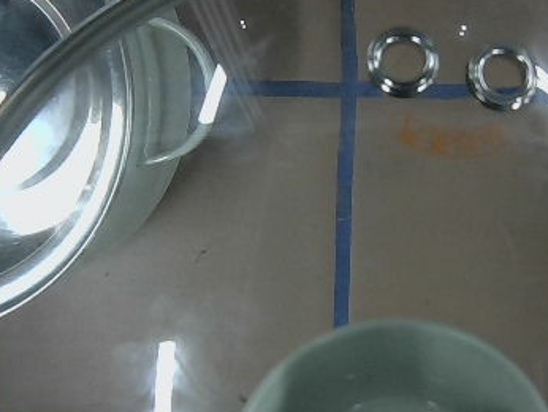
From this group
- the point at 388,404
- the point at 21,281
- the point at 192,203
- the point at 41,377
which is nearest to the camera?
the point at 388,404

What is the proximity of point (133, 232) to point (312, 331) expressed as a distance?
0.429 feet

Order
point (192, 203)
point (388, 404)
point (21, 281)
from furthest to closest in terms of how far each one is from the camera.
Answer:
point (192, 203)
point (21, 281)
point (388, 404)

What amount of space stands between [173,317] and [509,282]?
0.21 m

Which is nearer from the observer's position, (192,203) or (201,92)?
(201,92)

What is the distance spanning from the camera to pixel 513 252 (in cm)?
45.2

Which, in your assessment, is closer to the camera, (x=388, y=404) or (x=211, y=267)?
(x=388, y=404)

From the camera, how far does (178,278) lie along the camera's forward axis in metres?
0.46

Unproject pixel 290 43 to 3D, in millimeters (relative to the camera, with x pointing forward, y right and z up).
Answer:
(434, 10, 96)

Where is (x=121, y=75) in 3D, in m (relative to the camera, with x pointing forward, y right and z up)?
(0.343, -0.069, 0.060)

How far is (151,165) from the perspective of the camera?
1.286ft

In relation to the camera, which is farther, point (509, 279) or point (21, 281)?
point (509, 279)

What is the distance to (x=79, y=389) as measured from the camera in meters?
0.44

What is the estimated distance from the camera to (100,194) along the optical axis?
14.28 inches

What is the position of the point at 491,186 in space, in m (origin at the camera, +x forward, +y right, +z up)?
(0.451, 0.137, 0.013)

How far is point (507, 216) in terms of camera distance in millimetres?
451

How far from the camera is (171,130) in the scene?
1.261 feet

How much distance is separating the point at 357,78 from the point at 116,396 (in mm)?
239

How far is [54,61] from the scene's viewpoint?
0.599 ft

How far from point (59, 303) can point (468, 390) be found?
0.32 meters

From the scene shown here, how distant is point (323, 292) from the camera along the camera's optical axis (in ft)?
1.57

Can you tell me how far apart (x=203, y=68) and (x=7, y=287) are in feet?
0.48

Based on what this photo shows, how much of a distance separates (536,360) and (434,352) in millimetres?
335
